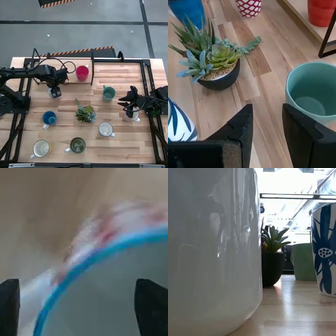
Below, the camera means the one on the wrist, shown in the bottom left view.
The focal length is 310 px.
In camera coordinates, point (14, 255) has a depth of 20 cm.
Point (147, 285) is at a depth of 10 cm.
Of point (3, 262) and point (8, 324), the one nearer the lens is point (8, 324).
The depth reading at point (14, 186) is 18 cm.
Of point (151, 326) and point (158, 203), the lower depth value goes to point (151, 326).
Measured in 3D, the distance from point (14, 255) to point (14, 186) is 4 cm.
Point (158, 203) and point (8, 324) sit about 13 cm from each other.
